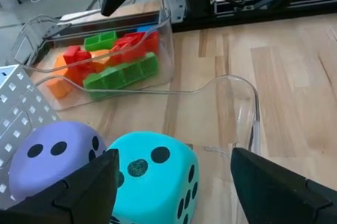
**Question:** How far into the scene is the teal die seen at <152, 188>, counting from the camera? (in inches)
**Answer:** ~7.5 inches.

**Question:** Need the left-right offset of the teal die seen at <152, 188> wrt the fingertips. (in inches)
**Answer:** 0.5 inches to the left.

